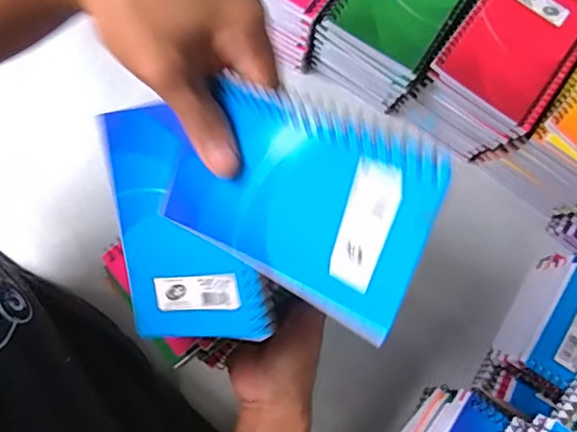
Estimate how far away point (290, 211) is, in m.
0.237
